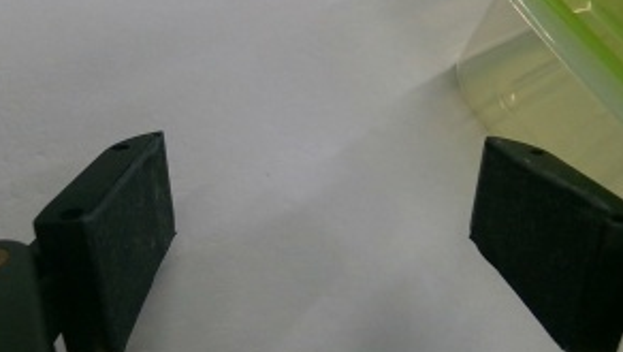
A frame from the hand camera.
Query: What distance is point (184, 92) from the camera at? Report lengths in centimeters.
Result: about 13.0 centimeters
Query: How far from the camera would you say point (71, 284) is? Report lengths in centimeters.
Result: about 6.5 centimeters
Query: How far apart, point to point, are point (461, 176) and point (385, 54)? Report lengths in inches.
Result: about 2.0 inches
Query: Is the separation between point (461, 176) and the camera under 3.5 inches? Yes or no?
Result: no
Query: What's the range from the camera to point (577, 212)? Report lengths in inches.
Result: about 3.0 inches
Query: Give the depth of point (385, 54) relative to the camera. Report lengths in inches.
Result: about 6.5 inches
